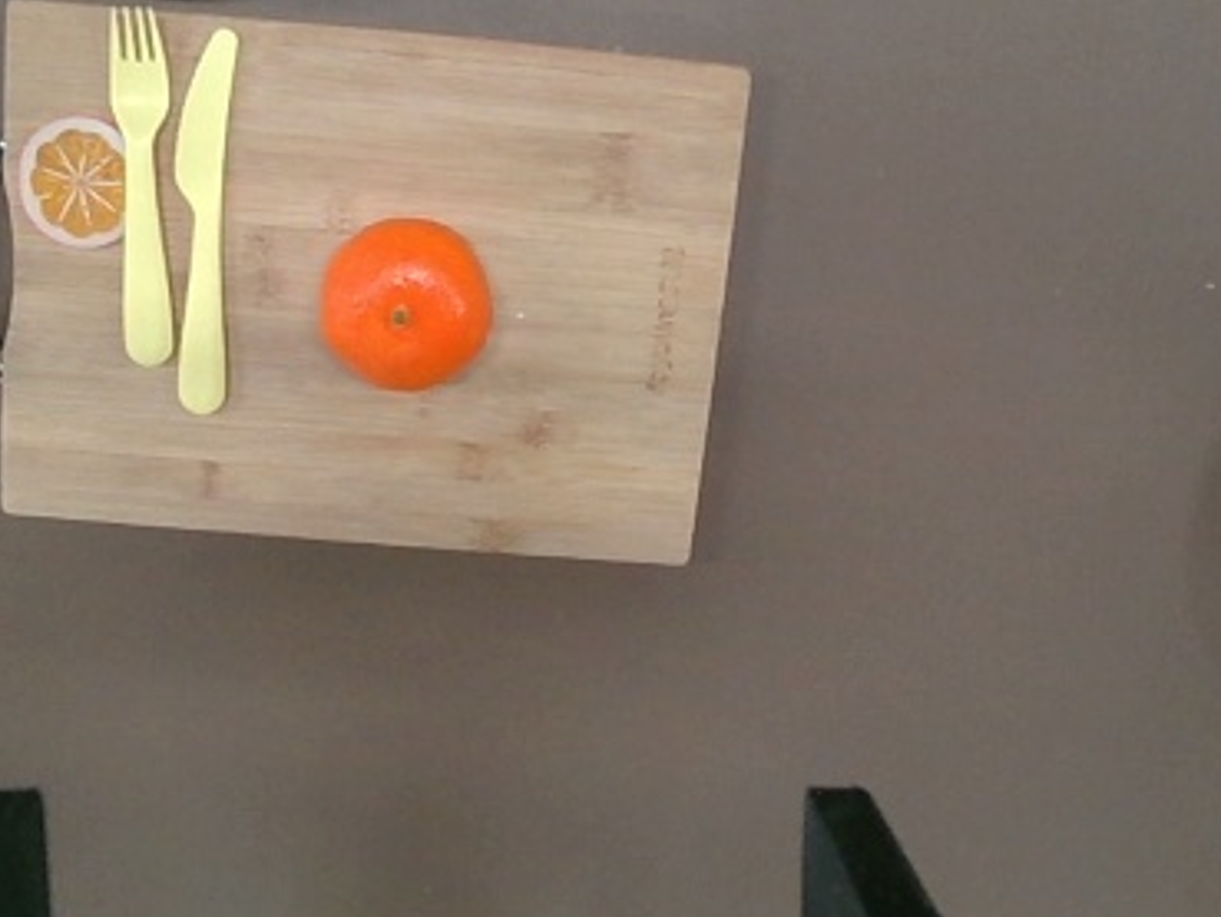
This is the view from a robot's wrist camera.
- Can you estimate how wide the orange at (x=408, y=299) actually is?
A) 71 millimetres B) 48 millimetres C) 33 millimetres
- A)
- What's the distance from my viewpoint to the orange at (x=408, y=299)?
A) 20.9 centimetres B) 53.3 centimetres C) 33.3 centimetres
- B)
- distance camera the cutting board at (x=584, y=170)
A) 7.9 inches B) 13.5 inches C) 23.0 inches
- C)
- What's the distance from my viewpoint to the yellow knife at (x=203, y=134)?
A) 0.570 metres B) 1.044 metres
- A)
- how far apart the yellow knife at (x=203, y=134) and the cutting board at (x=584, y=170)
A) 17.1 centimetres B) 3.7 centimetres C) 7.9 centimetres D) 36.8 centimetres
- A)
